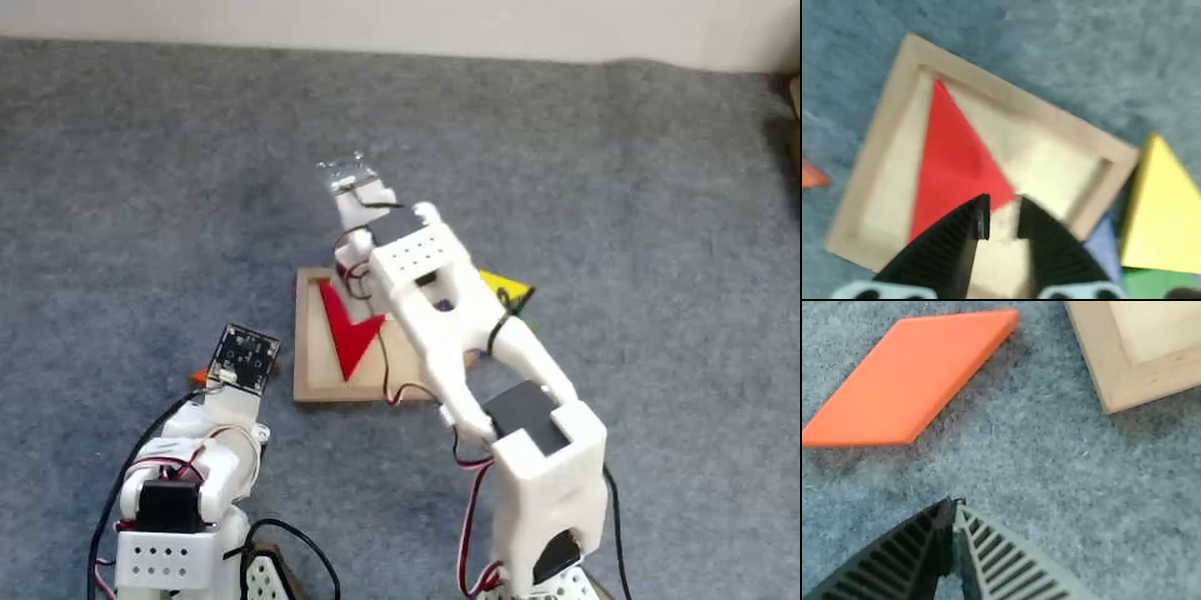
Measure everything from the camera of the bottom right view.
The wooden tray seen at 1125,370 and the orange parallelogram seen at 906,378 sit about 5.8 centimeters from each other.
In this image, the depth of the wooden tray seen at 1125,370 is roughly 12.3 centimeters.
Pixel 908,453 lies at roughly 13.7 centimeters from the camera.
